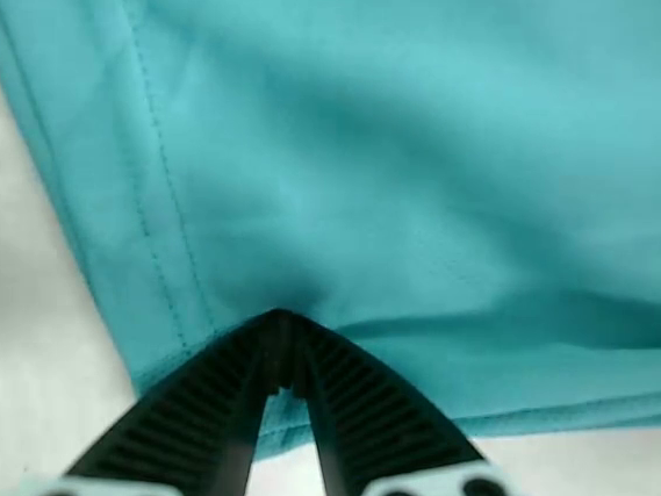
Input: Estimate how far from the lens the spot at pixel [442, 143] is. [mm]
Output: approximately 107mm
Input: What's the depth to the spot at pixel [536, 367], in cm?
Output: approximately 12.6cm
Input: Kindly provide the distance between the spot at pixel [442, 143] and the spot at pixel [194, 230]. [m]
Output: approximately 0.054m
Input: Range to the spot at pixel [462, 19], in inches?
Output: approximately 4.0in
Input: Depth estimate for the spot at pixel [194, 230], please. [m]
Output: approximately 0.109m
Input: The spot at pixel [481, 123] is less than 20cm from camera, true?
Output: yep
